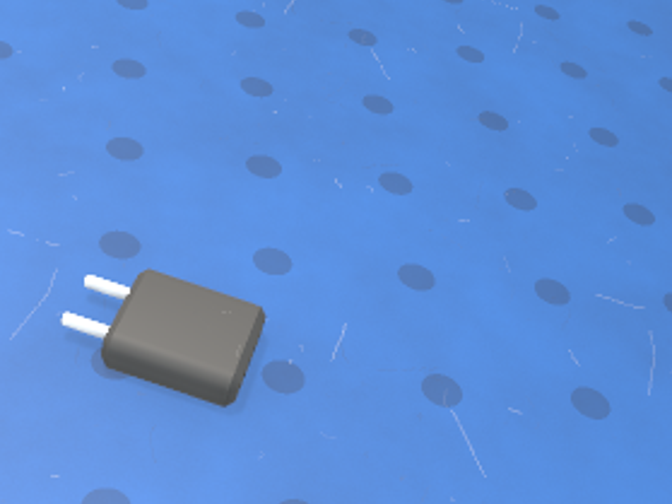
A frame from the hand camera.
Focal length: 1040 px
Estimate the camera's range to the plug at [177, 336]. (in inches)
12.6in
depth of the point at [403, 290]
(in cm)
38.6cm
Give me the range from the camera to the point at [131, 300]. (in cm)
32.7cm
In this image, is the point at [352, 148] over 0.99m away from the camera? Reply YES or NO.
NO
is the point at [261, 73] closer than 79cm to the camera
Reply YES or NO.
YES
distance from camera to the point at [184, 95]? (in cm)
44.3cm
